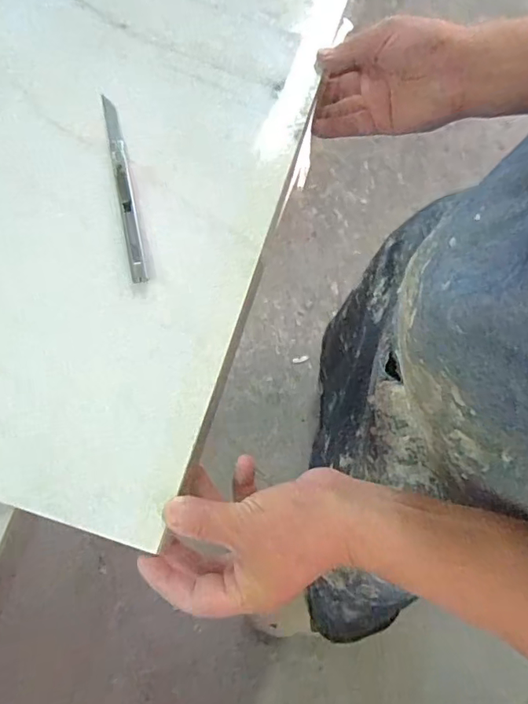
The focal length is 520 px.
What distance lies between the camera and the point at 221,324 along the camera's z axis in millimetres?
388

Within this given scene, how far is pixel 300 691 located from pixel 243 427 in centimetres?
60.9

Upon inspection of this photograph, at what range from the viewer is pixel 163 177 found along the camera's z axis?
0.413 metres

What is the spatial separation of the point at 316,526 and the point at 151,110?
1.157 feet

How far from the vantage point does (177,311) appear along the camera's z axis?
1.272 feet

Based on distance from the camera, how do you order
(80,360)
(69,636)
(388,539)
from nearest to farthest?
(388,539) < (80,360) < (69,636)

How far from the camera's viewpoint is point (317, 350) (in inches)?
51.97

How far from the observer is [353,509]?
12.60 inches

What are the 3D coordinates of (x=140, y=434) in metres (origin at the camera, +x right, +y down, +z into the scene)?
(-0.087, 0.058, 0.362)

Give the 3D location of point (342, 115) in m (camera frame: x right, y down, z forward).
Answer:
(0.071, -0.213, 0.467)

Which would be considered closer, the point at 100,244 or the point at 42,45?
the point at 100,244

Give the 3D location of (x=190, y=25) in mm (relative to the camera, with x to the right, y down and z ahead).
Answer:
(-64, -286, 452)

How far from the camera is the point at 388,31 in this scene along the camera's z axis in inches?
16.22

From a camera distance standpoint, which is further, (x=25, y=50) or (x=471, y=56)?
(x=25, y=50)

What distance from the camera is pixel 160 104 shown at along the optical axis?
1.421 feet

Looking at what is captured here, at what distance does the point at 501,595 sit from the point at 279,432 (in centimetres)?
97.3

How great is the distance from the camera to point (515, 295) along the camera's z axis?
214 millimetres

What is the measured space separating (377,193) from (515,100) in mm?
1072

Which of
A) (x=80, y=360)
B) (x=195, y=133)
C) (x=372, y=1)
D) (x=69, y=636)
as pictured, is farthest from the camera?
(x=372, y=1)

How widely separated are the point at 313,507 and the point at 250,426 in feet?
3.068

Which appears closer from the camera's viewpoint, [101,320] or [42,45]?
[101,320]

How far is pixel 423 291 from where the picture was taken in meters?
0.319

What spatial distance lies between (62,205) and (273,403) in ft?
3.021
